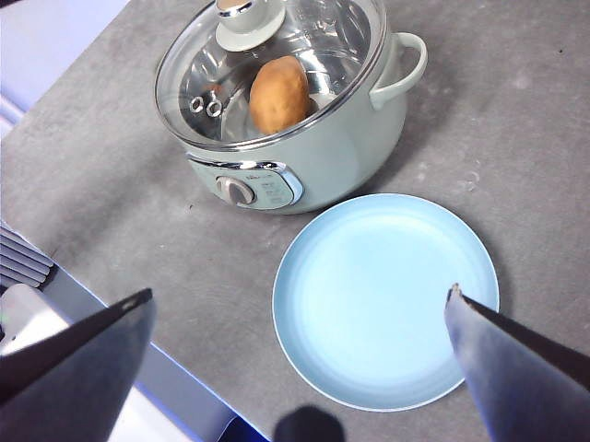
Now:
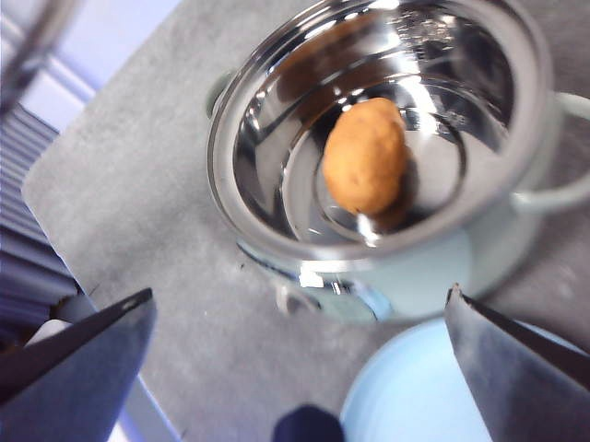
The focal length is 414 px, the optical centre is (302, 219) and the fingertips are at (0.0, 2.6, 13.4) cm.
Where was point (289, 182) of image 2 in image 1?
[226, 124]
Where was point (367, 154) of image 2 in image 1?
[280, 89]
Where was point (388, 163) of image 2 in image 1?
[295, 97]
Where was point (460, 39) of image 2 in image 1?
[335, 15]
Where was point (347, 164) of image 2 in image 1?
[266, 97]
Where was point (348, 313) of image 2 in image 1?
[274, 197]
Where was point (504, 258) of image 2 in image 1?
[379, 152]
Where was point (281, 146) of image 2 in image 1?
[219, 99]
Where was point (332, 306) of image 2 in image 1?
[263, 191]
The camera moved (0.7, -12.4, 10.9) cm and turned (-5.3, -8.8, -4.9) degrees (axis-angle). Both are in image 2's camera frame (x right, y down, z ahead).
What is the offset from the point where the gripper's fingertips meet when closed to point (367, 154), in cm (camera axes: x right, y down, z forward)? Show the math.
Match in image 1: (280, 89)
Lens distortion: small
With the camera's turn undone = (280, 89) rotated by (5.3, 8.8, 4.9) degrees = (357, 46)
Parallax in y = 46 - 154 = -108 px
Pixels from centre = 46 - 219 = -173 px
Depth = (focal length * move down - pixels from centre * move ahead) / parallax = (414 * (-12.4) - (-173) * 10.9) / (-108) = (-5133.6 - (-1885.7)) / (-108) = -3247.9 / (-108) = 30.1 cm
Right of the camera = (x - centre x) * depth / focal length = (367 - 302) * 30.1 / 414 = 4.7 cm
Down from the camera = (y - centre y) * depth / focal length = (154 - 219) * 30.1 / 414 = -4.7 cm
From the fingertips = (right, down, depth) - fingertips = (4.7, -4.7, 30.1) - (0.0, 2.6, 13.4) = (4.7, -7.3, 16.7) cm
Between the fingers? no
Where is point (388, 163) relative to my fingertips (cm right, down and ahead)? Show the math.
Match in image 1: (295, 97)
Lens distortion: small
With the camera's turn undone = (295, 97) rotated by (5.3, 8.8, 4.9) degrees = (372, 55)
Parallax in y = 55 - 163 = -108 px
Pixels from centre = 55 - 219 = -164 px
Depth = (focal length * move down - pixels from centre * move ahead) / parallax = (414 * (-12.4) - (-164) * 10.9) / (-108) = (-5133.6 - (-1787.6)) / (-108) = -3346 / (-108) = 31.0 cm
Right of the camera = (x - centre x) * depth / focal length = (388 - 302) * 31.0 / 414 = 6.4 cm
Down from the camera = (y - centre y) * depth / focal length = (163 - 219) * 31.0 / 414 = -4.2 cm
From the fingertips = (right, down, depth) - fingertips = (6.4, -4.2, 31.0) - (0.0, 2.6, 13.4) = (6.4, -6.8, 17.6) cm
Between the fingers? no
